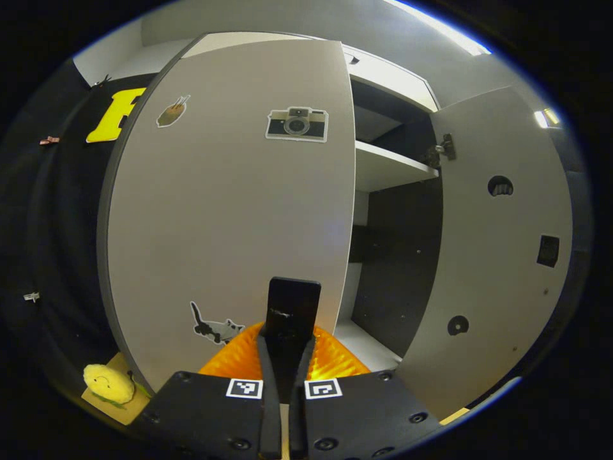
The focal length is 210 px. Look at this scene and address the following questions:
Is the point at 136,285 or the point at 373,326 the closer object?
the point at 136,285

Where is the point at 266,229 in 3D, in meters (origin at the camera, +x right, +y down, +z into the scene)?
(-0.030, 0.000, 0.151)

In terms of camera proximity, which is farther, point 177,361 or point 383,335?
point 383,335

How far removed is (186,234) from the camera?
0.152m

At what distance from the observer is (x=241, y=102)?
0.505 ft

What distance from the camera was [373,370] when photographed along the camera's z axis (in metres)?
0.308

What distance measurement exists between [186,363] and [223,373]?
0.157 metres

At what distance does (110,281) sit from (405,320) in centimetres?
51.2

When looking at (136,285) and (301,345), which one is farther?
(136,285)

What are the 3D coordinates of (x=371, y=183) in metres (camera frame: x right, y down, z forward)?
(0.155, -0.125, 0.456)

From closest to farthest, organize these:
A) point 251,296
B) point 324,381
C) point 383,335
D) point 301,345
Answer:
point 324,381, point 301,345, point 251,296, point 383,335

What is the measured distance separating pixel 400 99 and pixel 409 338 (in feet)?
1.747

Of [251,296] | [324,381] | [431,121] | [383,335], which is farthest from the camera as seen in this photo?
[383,335]

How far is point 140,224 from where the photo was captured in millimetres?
152

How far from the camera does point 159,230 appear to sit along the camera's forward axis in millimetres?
152

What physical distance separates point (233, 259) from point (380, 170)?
0.326 metres

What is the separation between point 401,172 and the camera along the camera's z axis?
1.133ft

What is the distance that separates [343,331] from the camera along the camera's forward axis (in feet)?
1.660

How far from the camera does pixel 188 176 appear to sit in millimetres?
153

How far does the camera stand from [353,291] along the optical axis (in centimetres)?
57.6

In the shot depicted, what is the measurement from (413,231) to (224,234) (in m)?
0.372

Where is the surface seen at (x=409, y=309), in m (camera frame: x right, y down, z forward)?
(0.219, 0.183, 0.357)
